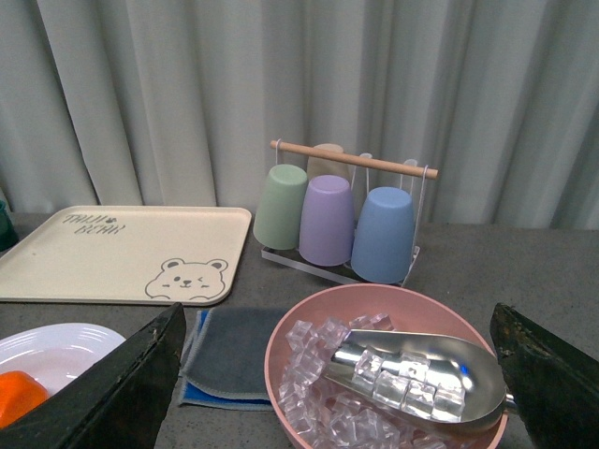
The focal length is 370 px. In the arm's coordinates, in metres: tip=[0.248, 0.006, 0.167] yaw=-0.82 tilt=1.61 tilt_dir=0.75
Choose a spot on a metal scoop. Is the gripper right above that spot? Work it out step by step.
Metal scoop: at (421, 369)
Spot straight below the gripper: below the picture
Error right in the picture ≈ 0.091 m
Error up in the picture ≈ 0.149 m
Picture right, in the arm's axes = (cos(yaw), sin(yaw)) = (cos(-0.82), sin(-0.82)) = (0.682, -0.731)
Picture up, in the arm's axes = (-sin(yaw), cos(yaw)) = (0.731, 0.682)
Move = error right × picture right + error up × picture up = 0.091 × (0.682, -0.731) + 0.149 × (0.731, 0.682) = (0.171, 0.035) m
Target = tip + move = (0.248, 0.006) + (0.171, 0.035) = (0.419, 0.041) m
Length of the move = √(0.171² + 0.035²) = 0.175 m
Lined up (within 0.02 m)? 0.175 ≥ 0.02, so no
